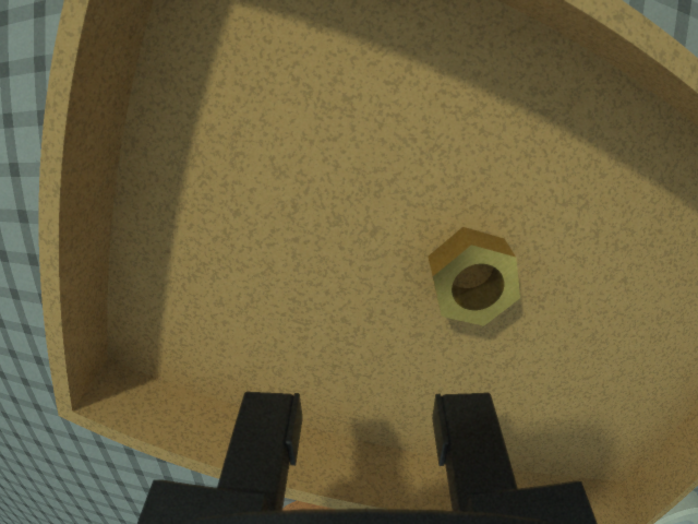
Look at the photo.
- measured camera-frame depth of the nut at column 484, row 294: 13.8 cm
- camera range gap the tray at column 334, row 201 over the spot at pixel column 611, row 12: 6.0 cm
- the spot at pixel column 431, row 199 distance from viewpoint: 13.1 cm
